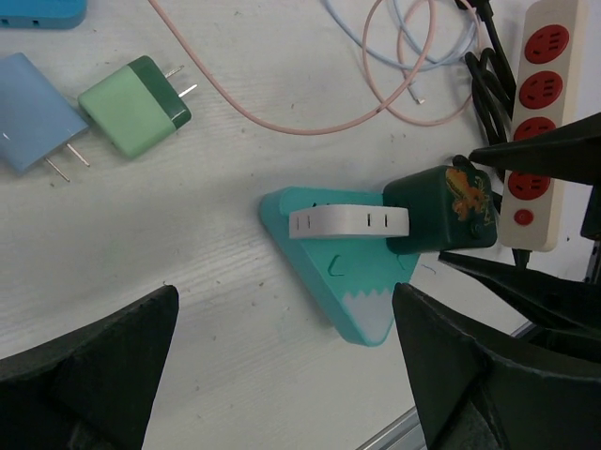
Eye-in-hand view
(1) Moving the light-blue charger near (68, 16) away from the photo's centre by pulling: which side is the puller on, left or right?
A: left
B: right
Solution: A: left
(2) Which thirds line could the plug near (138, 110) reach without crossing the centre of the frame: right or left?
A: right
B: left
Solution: B: left
